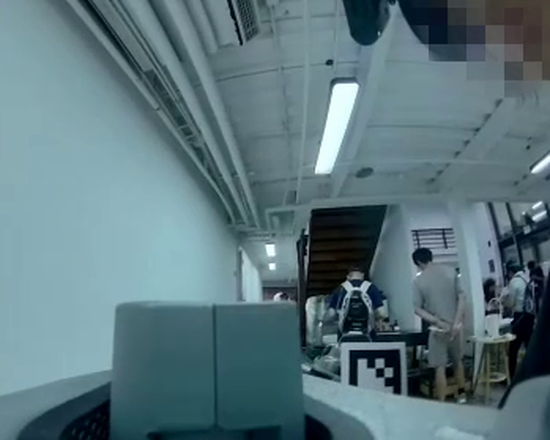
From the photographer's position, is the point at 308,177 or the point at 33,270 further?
the point at 308,177

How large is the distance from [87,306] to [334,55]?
2268 millimetres

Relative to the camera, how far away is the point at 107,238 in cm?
98.7

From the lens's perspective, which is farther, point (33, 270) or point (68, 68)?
point (68, 68)

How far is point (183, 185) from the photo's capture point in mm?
2125

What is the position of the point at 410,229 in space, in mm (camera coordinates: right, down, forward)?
(2007, 105, 3556)

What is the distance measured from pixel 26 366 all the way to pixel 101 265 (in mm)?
577

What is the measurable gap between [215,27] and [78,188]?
1.216 metres

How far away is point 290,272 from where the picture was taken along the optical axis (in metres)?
5.046

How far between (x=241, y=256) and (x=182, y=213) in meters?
2.377

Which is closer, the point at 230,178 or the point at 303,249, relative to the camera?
the point at 230,178

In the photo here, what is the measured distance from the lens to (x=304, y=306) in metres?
4.513

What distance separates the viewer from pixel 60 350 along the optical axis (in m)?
0.578

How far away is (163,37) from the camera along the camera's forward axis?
1062mm

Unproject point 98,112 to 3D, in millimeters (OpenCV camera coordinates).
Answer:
(-888, -615, 993)

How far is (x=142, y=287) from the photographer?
1.244 meters

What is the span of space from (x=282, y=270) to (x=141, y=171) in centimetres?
397.4

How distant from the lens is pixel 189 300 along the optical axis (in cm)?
196.8

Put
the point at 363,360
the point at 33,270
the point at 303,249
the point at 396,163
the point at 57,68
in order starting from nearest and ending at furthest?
1. the point at 363,360
2. the point at 33,270
3. the point at 57,68
4. the point at 396,163
5. the point at 303,249

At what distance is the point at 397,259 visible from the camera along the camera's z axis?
3725mm

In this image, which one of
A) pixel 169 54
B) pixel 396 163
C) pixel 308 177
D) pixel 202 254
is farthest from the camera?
pixel 308 177

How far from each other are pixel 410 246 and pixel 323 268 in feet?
5.498

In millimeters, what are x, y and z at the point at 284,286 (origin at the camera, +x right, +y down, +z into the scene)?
(233, 1378, 5007)
